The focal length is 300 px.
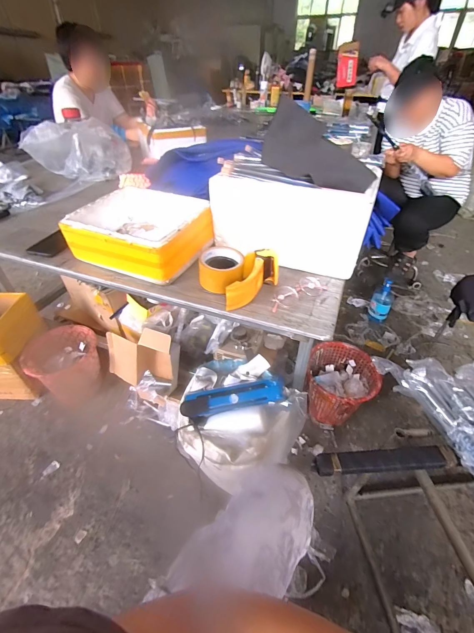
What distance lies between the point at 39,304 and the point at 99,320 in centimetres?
50.2

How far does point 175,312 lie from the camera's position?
1.302 meters

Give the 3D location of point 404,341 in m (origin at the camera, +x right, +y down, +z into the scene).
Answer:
(0.884, 0.131, 1.562)

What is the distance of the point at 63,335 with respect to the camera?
1.305 meters

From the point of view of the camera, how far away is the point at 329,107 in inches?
82.19

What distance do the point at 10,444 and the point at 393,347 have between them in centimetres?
177.7

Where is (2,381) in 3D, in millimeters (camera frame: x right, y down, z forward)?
(-1015, 282, 1280)

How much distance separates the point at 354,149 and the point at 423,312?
3.257 ft

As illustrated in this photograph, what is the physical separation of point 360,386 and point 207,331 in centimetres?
67.3

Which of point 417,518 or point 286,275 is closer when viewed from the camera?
point 286,275

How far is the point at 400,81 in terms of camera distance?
1.334 m

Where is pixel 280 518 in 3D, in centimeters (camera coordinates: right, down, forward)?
(7.4, 33.8, 49.5)

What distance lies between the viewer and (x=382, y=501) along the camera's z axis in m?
1.017

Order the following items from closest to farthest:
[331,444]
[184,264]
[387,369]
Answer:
[184,264] → [387,369] → [331,444]

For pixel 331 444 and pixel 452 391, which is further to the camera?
pixel 331 444

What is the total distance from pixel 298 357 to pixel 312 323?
0.403 meters

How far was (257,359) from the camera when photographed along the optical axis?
3.067ft

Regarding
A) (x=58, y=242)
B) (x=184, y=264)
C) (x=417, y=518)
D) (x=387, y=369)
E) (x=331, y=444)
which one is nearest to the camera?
(x=184, y=264)

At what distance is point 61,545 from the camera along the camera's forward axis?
3.051 feet

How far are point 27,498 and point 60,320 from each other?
3.185 feet

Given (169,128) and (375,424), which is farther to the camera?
(375,424)

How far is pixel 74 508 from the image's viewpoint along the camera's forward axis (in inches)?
39.72

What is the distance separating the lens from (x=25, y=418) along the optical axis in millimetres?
1250
